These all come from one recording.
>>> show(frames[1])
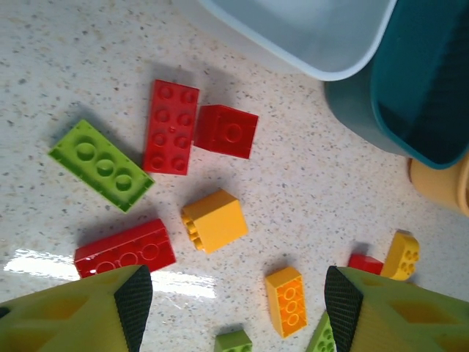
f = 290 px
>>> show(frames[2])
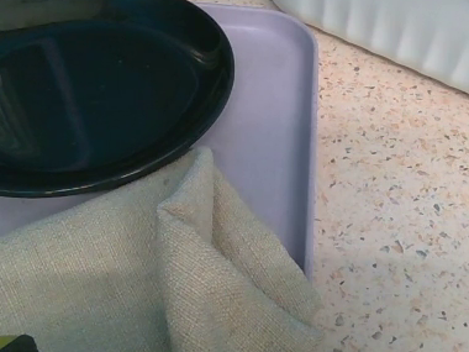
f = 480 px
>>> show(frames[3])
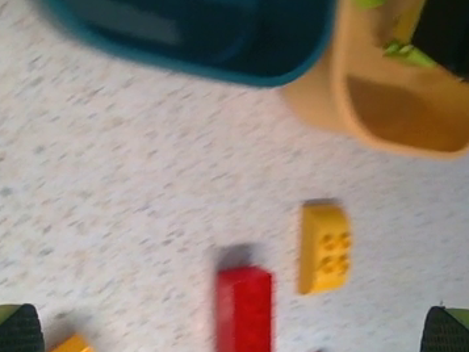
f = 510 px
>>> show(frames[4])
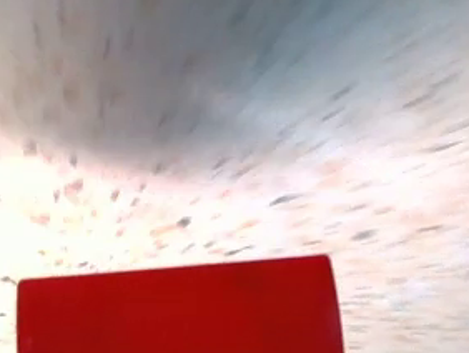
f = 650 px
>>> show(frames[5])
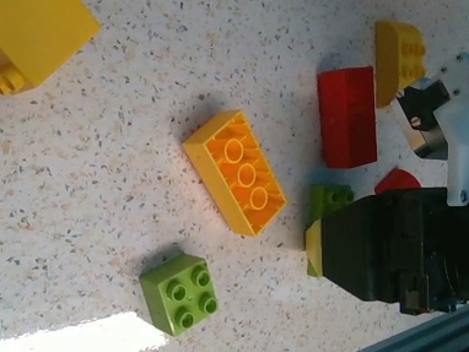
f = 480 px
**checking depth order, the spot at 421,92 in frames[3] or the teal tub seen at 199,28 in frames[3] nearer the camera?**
The teal tub seen at 199,28 in frames[3].

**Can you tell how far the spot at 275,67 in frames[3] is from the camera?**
Somewhere near 10.5 inches.

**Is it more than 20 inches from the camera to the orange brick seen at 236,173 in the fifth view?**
No.

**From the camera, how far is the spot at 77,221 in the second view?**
Approximately 6.7 inches.

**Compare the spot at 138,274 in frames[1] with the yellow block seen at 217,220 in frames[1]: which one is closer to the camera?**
It looks like the spot at 138,274 in frames[1] is nearer.

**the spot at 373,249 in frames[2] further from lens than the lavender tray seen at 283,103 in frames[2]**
No.

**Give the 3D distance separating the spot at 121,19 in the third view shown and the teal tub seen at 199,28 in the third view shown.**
Roughly 1.9 inches in a straight line.

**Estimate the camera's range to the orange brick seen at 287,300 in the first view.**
I'd say 11.0 inches.

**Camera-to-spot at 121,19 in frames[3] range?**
Looks like 10.7 inches.

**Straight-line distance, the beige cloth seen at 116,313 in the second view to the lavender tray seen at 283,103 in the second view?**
approx 5.3 inches

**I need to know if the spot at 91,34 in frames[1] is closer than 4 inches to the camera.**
No.

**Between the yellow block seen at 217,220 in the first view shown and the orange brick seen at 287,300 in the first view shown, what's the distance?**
It's about 5.0 inches.

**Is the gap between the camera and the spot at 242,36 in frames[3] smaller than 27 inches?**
Yes.

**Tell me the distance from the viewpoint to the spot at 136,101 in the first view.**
The depth is 8.1 inches.

